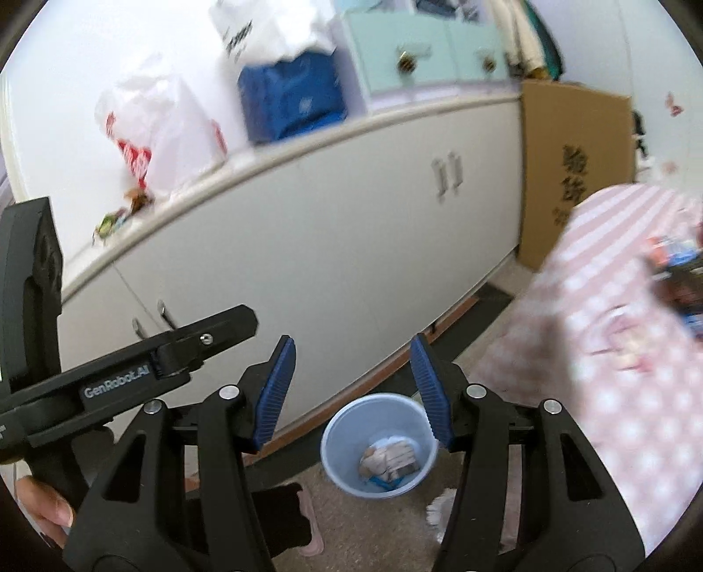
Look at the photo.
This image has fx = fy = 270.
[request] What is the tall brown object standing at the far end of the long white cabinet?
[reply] It is a cardboard box.
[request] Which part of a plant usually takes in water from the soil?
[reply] The roots usually take in water from the soil.
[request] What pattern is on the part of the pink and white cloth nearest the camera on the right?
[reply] A checked pattern
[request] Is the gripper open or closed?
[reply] Open
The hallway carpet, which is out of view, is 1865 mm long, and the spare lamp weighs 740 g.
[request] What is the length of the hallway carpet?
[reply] 1865 mm
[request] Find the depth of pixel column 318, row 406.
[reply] 77.3 cm
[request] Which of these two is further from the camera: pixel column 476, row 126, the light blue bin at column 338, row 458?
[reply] pixel column 476, row 126
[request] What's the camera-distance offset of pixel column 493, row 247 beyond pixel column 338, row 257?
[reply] 38.8 cm
